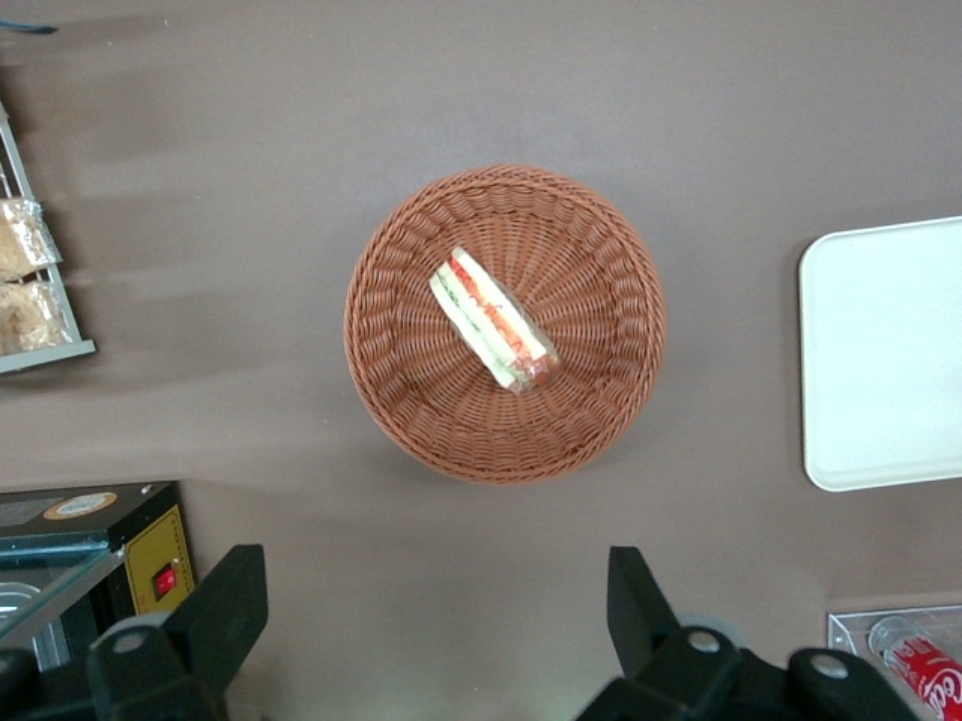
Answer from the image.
Query: how much sideways and how much vertical for the gripper to target the round reddish-brown basket near (546, 236)
(Unit: centimeters)
Result: 7.3 centimeters to the right, 11.1 centimeters up
